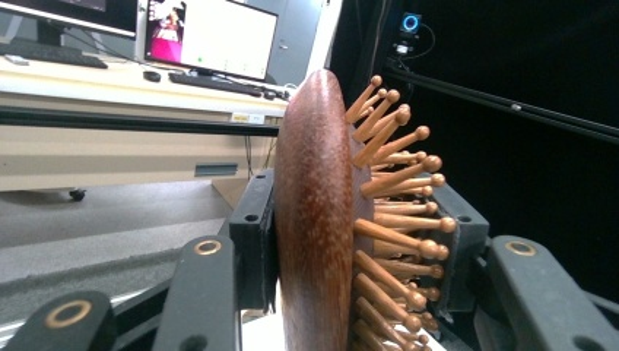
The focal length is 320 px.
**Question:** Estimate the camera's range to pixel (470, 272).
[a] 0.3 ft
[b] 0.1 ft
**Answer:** [a]

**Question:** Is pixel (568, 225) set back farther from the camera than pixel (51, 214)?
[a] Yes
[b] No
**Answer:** [b]

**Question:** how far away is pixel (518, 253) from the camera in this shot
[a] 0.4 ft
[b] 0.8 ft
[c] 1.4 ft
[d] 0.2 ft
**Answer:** [d]

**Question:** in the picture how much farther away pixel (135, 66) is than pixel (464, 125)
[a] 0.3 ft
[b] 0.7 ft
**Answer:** [b]

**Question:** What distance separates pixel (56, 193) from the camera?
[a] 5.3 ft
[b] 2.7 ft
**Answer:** [a]

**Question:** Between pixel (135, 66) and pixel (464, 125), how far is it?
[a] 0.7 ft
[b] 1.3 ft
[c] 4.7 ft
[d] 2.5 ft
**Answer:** [c]

